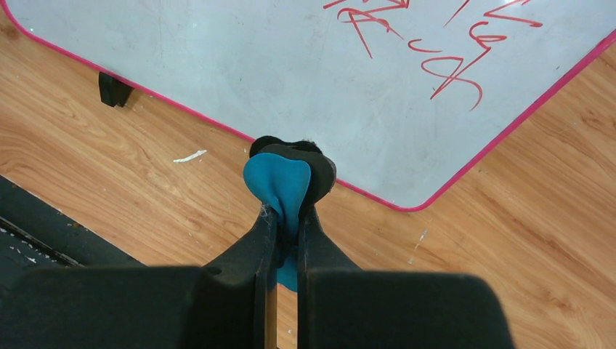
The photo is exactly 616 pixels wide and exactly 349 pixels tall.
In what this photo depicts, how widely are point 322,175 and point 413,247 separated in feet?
0.837

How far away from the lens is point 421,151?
0.266 meters

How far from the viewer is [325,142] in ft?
0.926

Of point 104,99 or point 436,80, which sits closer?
point 436,80

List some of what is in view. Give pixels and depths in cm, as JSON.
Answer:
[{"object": "small white scrap", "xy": [191, 156], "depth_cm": 31.4}, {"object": "blue eraser", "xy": [280, 185], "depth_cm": 12.5}]

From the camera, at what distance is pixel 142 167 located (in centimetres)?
30.6

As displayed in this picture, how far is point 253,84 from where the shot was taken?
262 millimetres

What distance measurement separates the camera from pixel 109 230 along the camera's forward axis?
29.6cm

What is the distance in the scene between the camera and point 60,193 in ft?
0.962

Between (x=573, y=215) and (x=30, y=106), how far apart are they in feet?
1.985

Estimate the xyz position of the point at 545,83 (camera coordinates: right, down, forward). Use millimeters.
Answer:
(163, -60, 210)

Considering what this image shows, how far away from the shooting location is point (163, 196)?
12.06 inches

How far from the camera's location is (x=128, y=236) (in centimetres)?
29.8

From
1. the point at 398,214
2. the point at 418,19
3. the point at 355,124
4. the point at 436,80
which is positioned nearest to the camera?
the point at 418,19

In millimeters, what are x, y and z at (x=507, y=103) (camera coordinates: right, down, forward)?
(146, -50, 224)

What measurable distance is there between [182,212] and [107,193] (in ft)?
0.238

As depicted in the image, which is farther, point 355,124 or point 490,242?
point 490,242

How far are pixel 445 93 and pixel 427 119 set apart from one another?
2.5 centimetres
